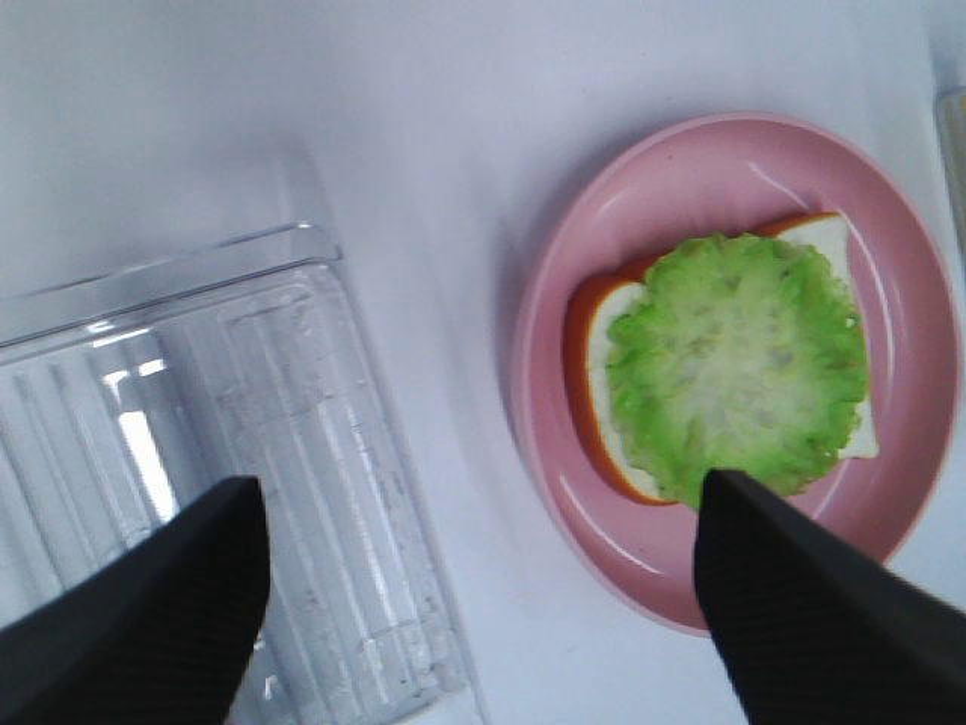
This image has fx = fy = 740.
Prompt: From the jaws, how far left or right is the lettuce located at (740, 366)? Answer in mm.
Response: 106 mm to the right to line up with the lettuce located at (740, 366).

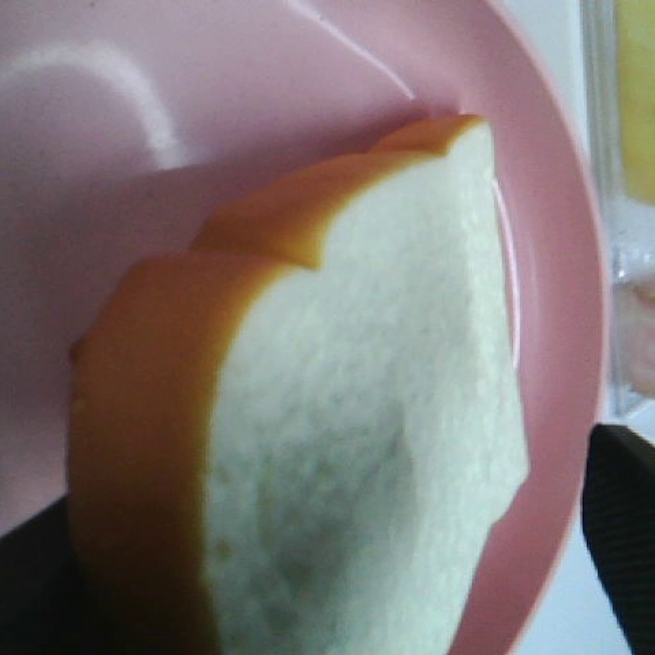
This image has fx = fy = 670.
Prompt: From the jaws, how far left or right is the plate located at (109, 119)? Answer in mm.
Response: 52 mm to the left to line up with the plate located at (109, 119).

